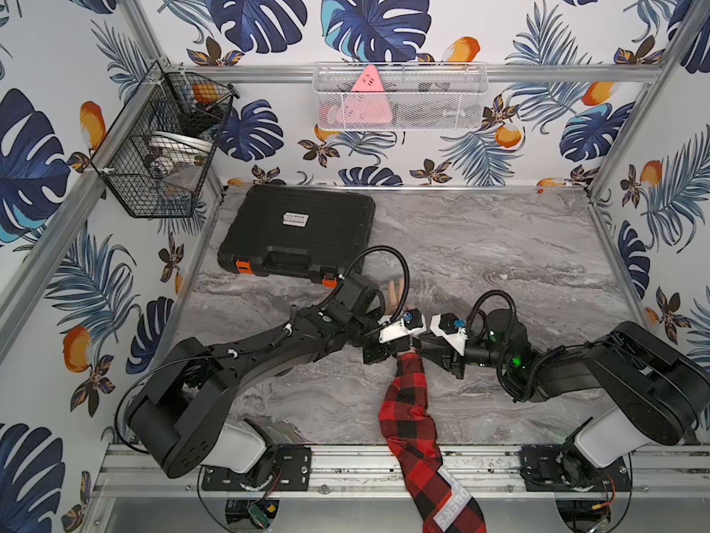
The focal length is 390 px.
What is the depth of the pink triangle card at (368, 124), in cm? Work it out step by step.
Edges: (347, 124), (390, 124)
Actual size ≈ 10.0 cm
Size in the image = 390 - 347 = 43 px
Distance = focal length · actual size / size in the image = 390 · 10.0 / 43 = 90.7 cm
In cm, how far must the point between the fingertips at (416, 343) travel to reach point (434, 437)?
18.2
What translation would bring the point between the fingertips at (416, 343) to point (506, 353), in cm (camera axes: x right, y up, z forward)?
15.0, 2.1, -13.5
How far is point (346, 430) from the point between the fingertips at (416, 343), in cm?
22.5
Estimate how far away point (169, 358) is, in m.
0.46
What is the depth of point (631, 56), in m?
0.94
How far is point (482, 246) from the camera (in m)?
1.11
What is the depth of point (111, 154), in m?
0.74
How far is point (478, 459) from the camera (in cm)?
77.5
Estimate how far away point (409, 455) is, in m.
0.76
